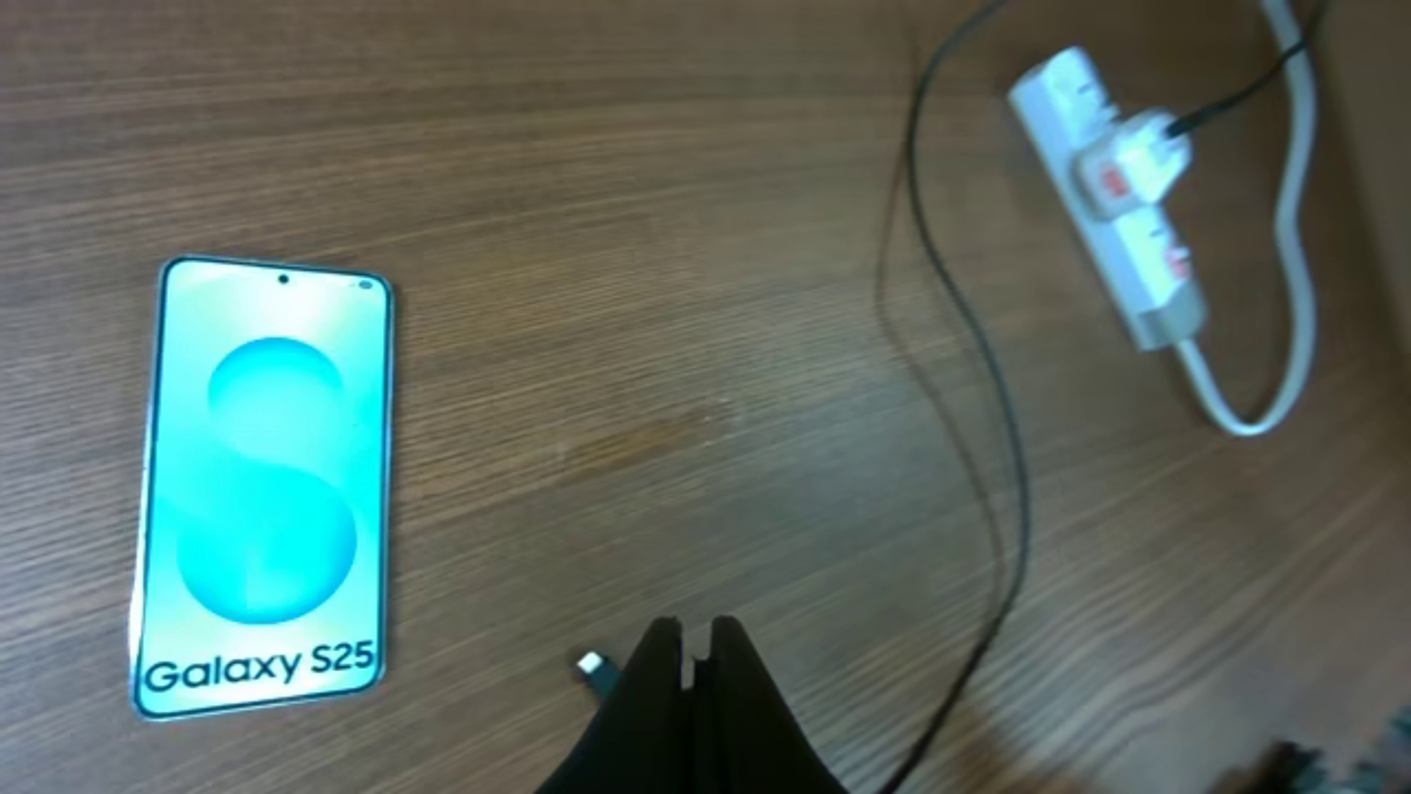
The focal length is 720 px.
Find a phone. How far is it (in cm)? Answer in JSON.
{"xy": [256, 620], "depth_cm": 22.9}
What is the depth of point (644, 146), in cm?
32.7
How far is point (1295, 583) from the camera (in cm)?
54.6
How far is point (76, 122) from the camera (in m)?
0.23
